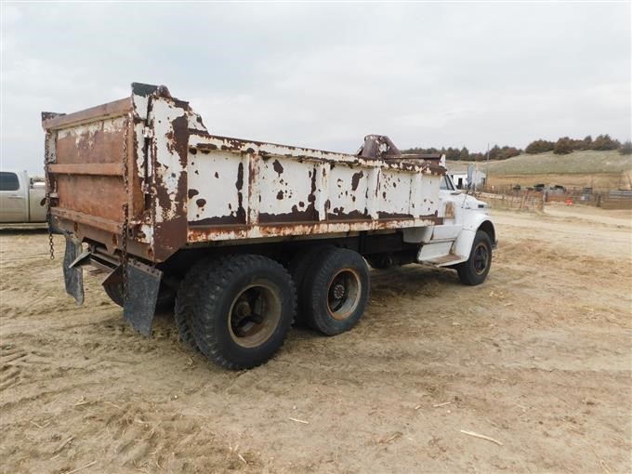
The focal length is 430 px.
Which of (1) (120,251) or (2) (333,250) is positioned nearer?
(1) (120,251)

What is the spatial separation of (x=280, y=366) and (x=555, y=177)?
215ft

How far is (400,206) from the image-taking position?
523 cm

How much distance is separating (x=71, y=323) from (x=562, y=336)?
18.2 feet

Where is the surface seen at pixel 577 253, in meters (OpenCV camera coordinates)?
(6.53, 0.41, 10.68)

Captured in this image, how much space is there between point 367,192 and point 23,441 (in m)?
3.62

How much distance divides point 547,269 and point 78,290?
8354mm

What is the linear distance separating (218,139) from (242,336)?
1.76m

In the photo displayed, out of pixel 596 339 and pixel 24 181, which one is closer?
pixel 596 339

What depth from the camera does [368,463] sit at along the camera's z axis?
263cm

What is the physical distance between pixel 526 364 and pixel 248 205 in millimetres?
3043

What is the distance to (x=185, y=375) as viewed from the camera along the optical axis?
3697 millimetres

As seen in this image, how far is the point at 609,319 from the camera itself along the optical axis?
5648 mm

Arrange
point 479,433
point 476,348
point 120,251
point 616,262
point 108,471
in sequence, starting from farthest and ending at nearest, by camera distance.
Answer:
point 616,262, point 476,348, point 120,251, point 479,433, point 108,471

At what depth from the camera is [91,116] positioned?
3613 millimetres

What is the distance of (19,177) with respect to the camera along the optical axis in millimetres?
11141

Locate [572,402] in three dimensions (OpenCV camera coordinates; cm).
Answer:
(208, 134, 346)

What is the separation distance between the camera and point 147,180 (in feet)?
9.99

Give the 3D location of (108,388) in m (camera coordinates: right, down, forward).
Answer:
(-1.65, 1.21, 3.40)

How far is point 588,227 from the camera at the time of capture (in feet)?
57.8

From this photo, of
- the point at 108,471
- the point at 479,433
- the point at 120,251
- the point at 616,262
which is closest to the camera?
the point at 108,471

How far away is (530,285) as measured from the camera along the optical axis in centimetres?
726
